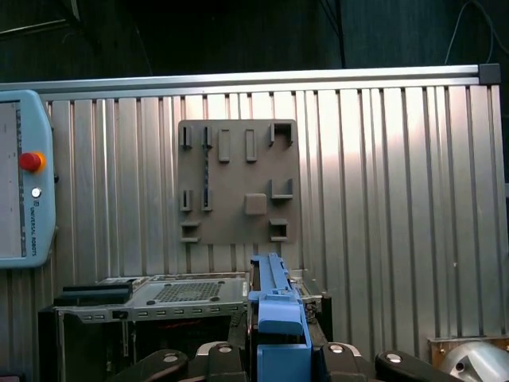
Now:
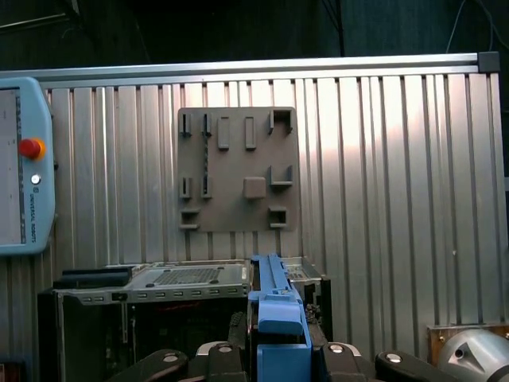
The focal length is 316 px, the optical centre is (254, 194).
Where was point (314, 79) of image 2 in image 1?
[315, 91]
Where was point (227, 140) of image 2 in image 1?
[228, 153]
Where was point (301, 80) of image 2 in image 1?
[302, 92]
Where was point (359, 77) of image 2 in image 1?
[359, 89]
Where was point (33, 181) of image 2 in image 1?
[34, 194]
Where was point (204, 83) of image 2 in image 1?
[205, 95]
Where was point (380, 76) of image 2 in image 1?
[381, 88]
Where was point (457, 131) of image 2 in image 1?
[458, 143]
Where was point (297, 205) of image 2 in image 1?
[298, 218]
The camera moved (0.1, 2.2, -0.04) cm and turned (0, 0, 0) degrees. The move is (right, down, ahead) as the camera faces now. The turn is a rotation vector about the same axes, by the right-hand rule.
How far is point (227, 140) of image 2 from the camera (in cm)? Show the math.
Match in image 1: (228, 153)
Lens distortion: small
Without the rotation = (228, 153) rotated by (0, 0, 0) degrees = (228, 153)
Disparity in y = 153 - 140 = 13 px
Pixels from centre = 153 - 194 = -41 px
Depth = (focal length × move down - pixels from centre × move ahead) / disparity = (316 × 2.2 - (-41) × (-0.04)) / 13 = (695.2 - 1.64) / 13 = 693.56 / 13 = 53.4 cm
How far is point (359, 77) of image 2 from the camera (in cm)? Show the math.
Match in image 1: (359, 89)
Lens distortion: small
Without the rotation = (359, 89) rotated by (0, 0, 0) degrees = (359, 89)
Disparity in y = 89 - 77 = 12 px
Pixels from centre = 89 - 194 = -105 px
Depth = (focal length × move down - pixels from centre × move ahead) / disparity = (316 × 2.2 - (-105) × (-0.04)) / 12 = (695.2 - 4.2) / 12 = 691 / 12 = 57.6 cm
